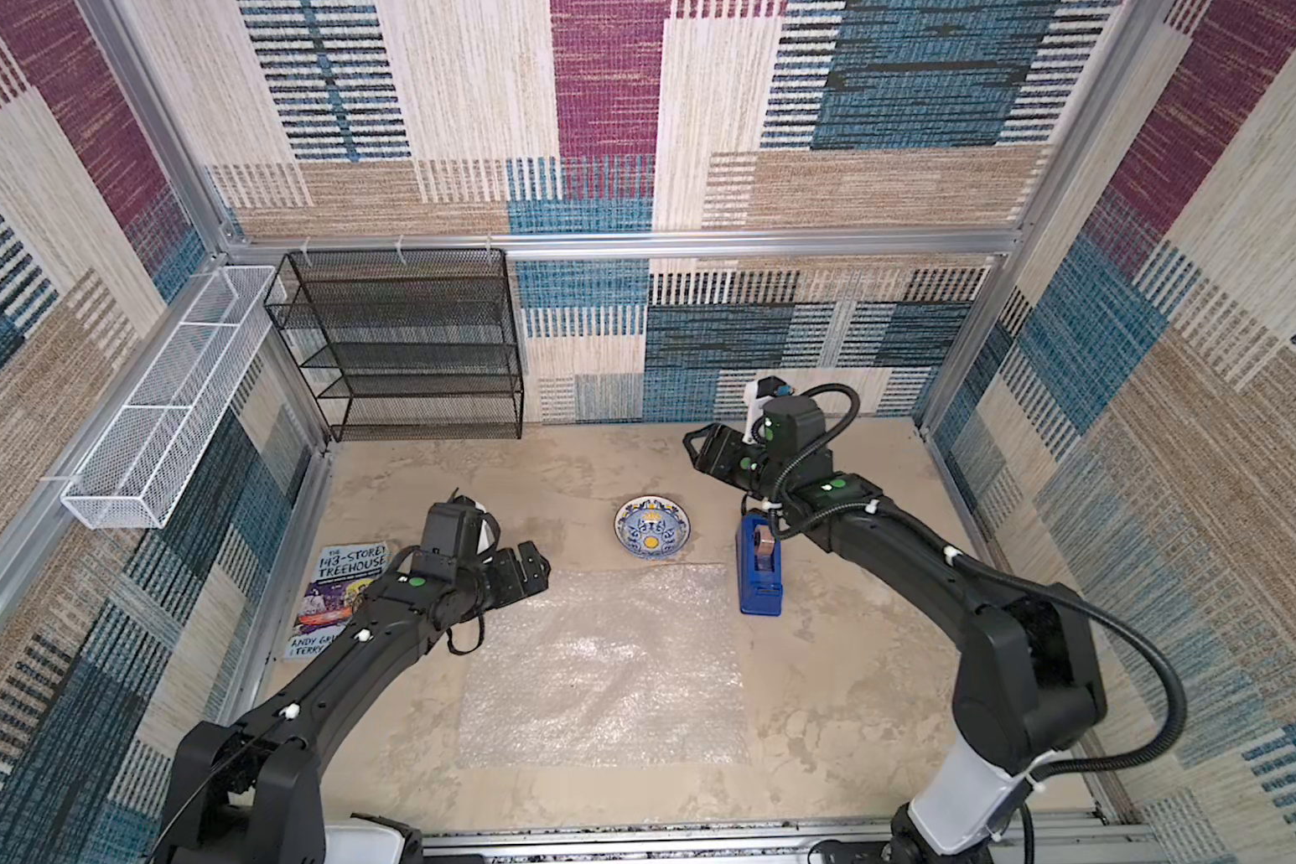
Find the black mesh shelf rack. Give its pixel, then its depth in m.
(400, 344), 1.134 m
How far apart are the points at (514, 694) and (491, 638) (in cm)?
9.3
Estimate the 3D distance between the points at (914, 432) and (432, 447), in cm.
92.2
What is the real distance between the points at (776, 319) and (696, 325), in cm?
14.0
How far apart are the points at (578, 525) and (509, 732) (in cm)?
35.9
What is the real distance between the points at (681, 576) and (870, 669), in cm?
30.3
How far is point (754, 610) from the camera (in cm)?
96.3
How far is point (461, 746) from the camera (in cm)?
85.0
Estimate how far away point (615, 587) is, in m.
1.001
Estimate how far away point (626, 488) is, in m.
1.150
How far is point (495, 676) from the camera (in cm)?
91.1
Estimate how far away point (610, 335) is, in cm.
111.9
